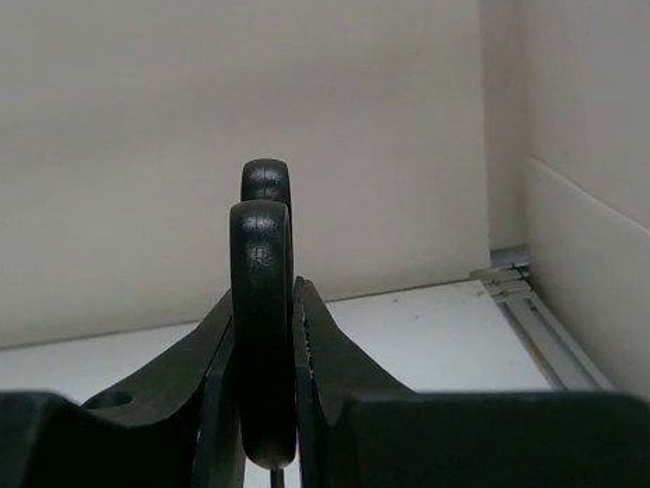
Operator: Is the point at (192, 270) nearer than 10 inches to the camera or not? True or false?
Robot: False
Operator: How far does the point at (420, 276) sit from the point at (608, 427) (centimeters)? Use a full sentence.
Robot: The Euclidean distance from the point at (608, 427) to the point at (420, 276) measures 70.6 centimeters.
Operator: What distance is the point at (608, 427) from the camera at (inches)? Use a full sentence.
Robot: The camera sees the point at (608, 427) at a depth of 1.3 inches.
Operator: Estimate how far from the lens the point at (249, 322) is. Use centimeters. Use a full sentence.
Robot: Along the camera's viewing axis, the point at (249, 322) is 10.0 centimeters out.
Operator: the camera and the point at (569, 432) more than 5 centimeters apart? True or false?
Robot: False
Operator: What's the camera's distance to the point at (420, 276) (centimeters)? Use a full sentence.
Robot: The point at (420, 276) has a depth from the camera of 73.1 centimeters.
